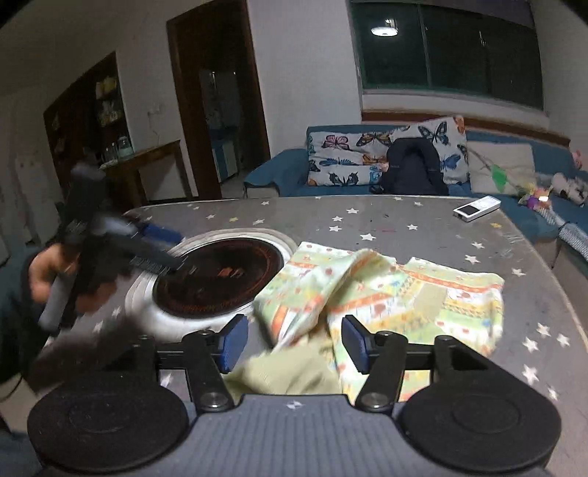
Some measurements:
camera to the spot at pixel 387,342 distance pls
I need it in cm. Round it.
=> Approximately 9 centimetres.
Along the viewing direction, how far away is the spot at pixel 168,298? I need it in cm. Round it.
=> Roughly 41 centimetres.
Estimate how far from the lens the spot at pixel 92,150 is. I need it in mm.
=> 3170 millimetres, roughly.
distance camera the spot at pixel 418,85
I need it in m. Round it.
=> 2.09 metres or so.
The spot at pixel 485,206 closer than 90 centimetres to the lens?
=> yes
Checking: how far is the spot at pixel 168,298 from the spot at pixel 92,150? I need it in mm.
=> I get 4411 millimetres.
